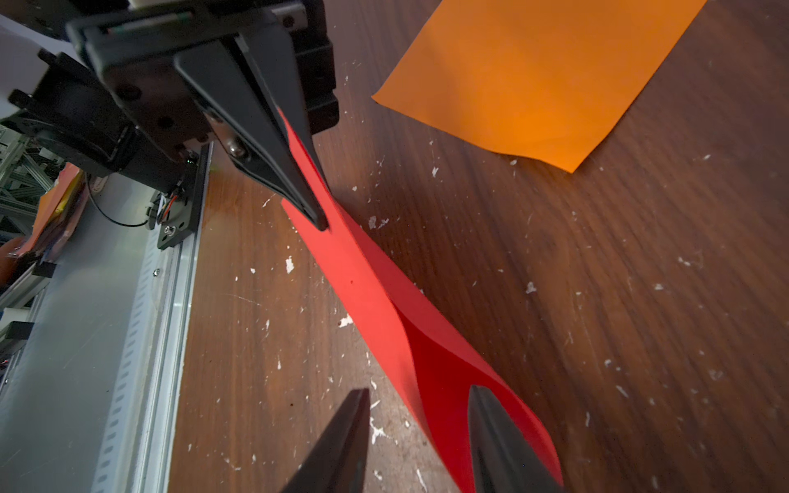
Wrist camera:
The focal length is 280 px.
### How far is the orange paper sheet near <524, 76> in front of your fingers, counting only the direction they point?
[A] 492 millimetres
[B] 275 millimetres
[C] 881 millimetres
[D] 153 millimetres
D

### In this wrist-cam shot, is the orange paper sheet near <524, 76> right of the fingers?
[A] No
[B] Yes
B

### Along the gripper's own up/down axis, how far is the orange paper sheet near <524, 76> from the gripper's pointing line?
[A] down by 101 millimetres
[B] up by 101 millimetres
B

